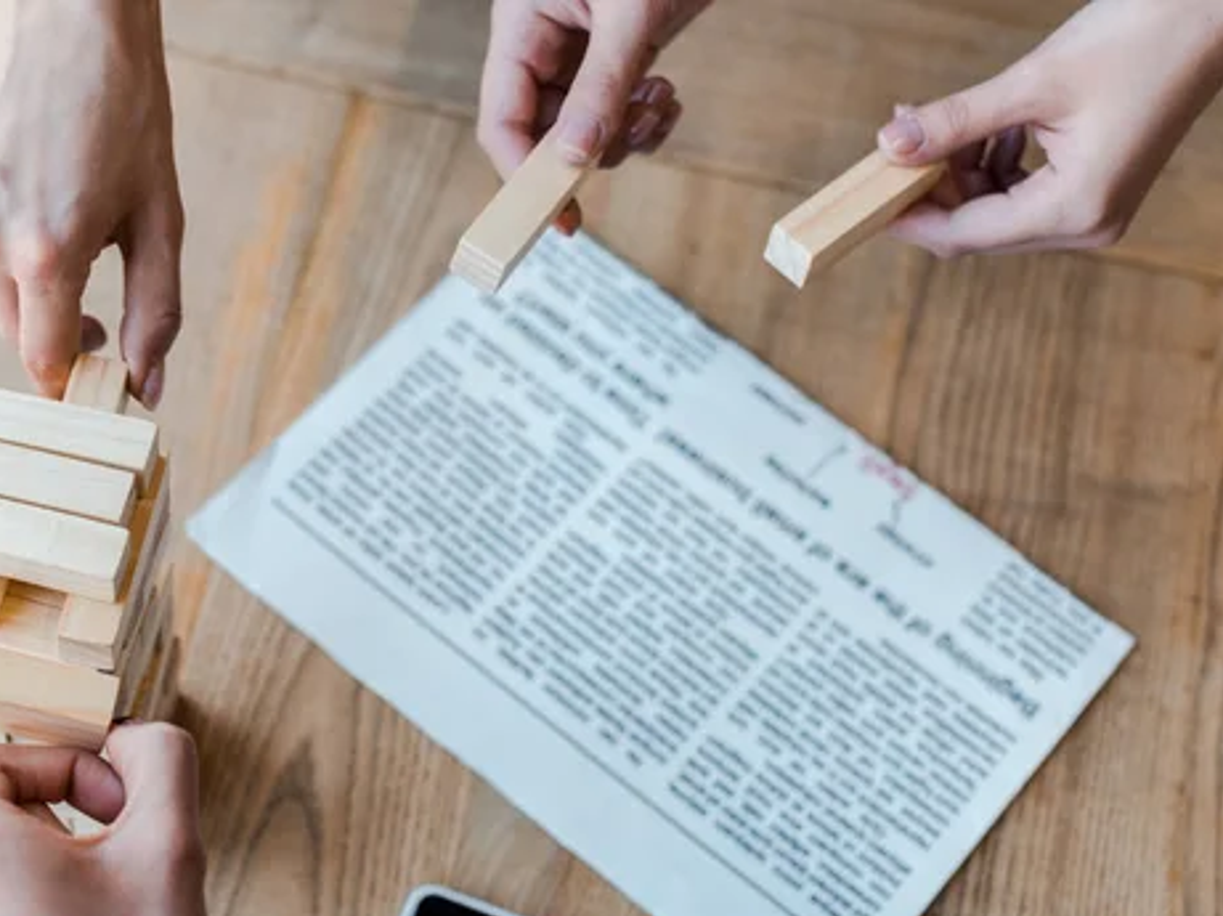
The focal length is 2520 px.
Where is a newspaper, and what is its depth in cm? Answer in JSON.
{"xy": [669, 611], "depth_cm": 93.2}
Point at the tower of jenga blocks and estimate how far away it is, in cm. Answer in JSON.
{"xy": [25, 569], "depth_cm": 72.3}
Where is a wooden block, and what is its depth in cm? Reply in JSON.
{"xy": [9, 537], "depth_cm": 72.1}
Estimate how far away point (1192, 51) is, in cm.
87.5
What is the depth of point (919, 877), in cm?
89.5
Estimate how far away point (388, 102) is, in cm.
101.1
